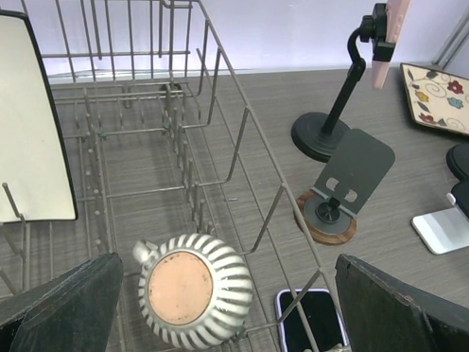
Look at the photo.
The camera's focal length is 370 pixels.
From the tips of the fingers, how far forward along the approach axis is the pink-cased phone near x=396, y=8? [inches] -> 14.3
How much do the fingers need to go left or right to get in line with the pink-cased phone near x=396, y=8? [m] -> 0.188 to the right
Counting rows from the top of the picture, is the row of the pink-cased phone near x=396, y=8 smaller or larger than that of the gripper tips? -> smaller
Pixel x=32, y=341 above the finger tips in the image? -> no
